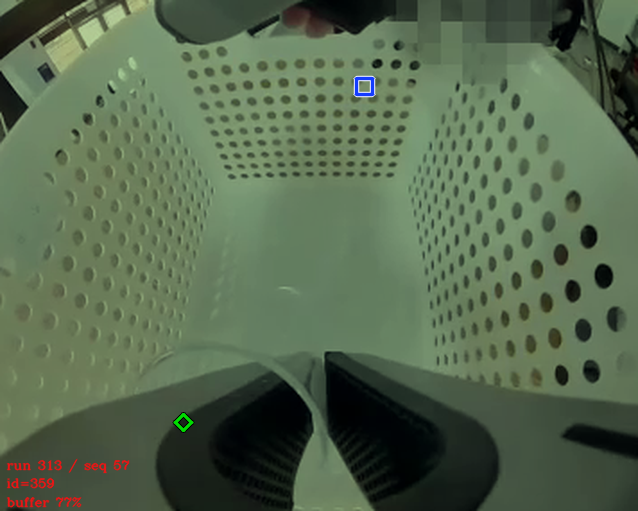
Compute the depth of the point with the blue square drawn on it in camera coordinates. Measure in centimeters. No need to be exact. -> The camera is 20 cm from the point with the blue square drawn on it.
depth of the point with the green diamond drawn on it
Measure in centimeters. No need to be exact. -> I'd say 5 cm.
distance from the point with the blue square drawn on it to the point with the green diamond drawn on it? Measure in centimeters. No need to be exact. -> 24 cm or so.
